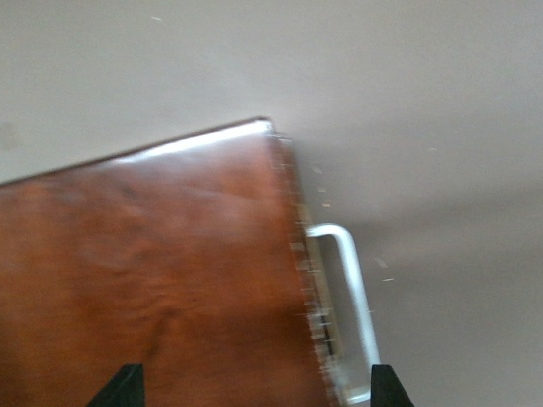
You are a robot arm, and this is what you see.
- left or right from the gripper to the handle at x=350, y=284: right
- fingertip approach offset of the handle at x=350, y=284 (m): 0.323
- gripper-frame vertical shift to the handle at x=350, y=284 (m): down 0.037
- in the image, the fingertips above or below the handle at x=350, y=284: below
